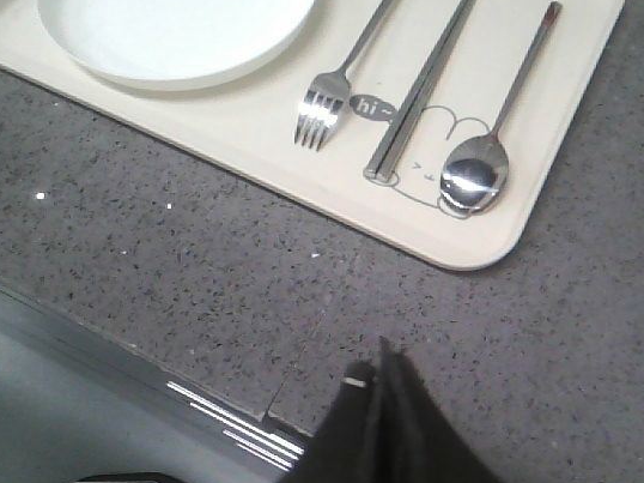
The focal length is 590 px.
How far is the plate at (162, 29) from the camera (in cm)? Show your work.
Real span ≈ 16.3 cm
Edges: (46, 29), (299, 29)
Span in the image = 299 - 46 = 253 px
Depth = focal length · real span / span in the image = 590 · 16.3 / 253 = 38.0 cm
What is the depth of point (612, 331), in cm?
30.2
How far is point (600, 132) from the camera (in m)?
0.362
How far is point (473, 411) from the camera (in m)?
0.282
